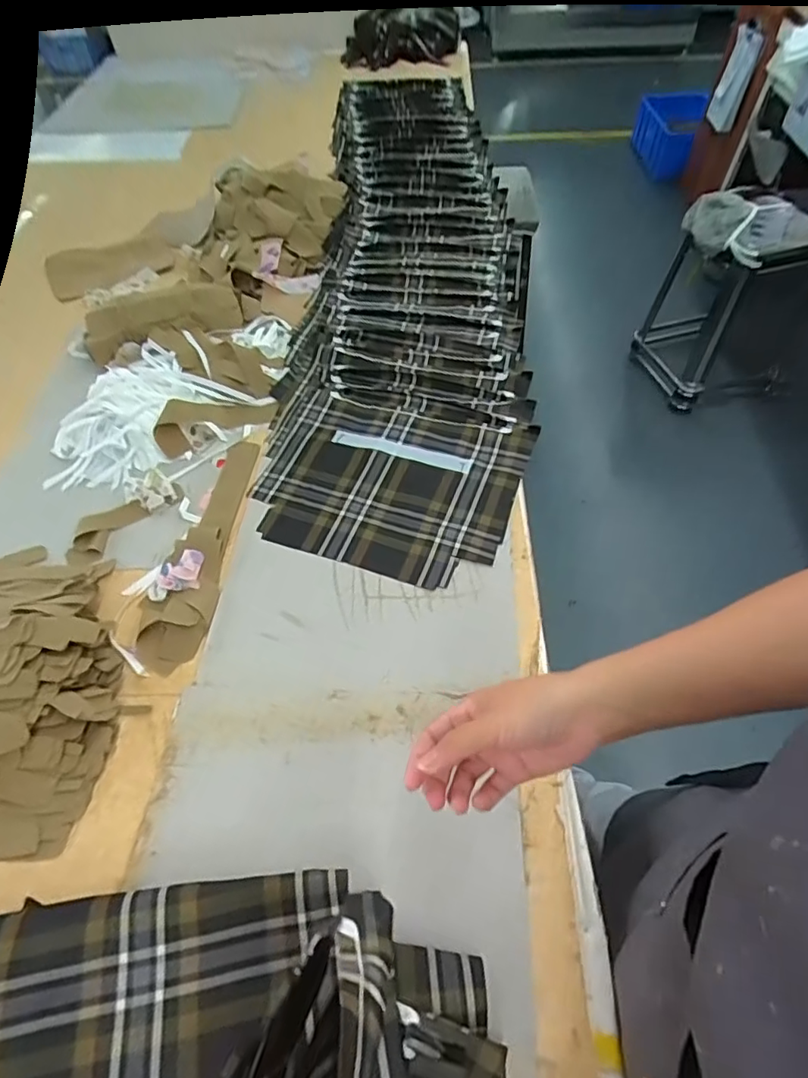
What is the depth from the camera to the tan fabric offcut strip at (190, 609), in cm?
72.9
